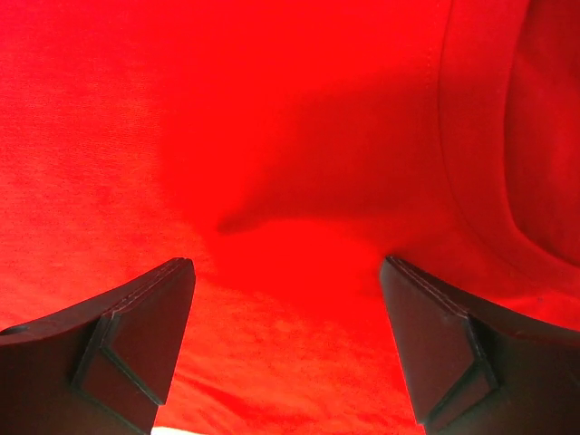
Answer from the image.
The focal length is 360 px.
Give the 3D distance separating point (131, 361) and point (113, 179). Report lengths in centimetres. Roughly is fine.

Just about 9 centimetres.

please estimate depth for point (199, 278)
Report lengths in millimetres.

I'd estimate 165 millimetres.

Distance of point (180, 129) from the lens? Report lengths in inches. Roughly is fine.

I'd estimate 5 inches.

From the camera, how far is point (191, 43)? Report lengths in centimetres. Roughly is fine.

It's about 11 centimetres away.

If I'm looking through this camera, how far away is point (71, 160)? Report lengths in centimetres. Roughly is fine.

Its depth is about 15 centimetres.

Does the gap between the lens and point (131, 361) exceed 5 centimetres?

Yep.

